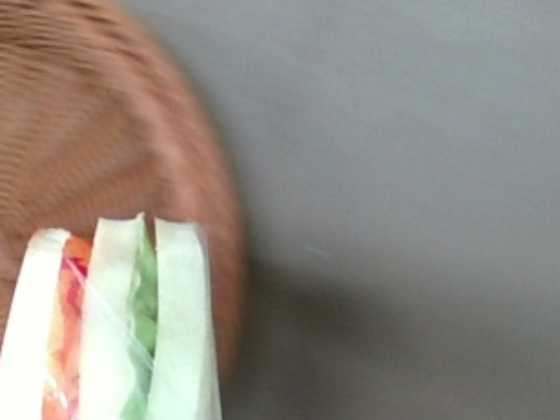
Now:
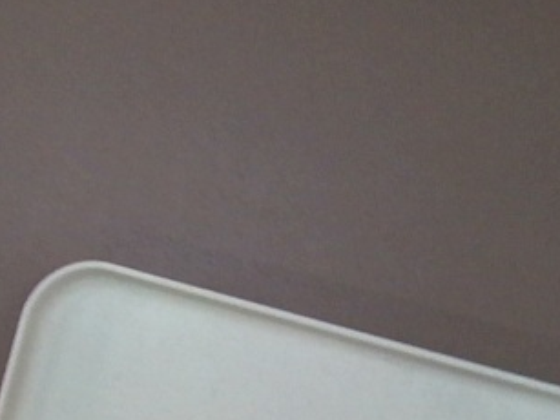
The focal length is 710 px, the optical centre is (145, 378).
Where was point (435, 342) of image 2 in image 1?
out of view
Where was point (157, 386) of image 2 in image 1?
out of view
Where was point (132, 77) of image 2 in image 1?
out of view
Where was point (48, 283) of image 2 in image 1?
out of view
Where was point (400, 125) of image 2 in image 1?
out of view
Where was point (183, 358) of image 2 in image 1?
out of view
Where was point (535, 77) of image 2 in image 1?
out of view
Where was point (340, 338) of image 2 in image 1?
out of view
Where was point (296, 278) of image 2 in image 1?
out of view
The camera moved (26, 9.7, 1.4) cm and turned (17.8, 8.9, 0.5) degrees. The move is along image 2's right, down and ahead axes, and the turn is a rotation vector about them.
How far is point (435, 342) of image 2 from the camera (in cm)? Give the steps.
Same point in image 1: out of view, so can't triangulate
Estimated depth: about 29.6 cm
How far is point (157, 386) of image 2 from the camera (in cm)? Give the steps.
Same point in image 1: out of view, so can't triangulate
Estimated depth: about 31.2 cm
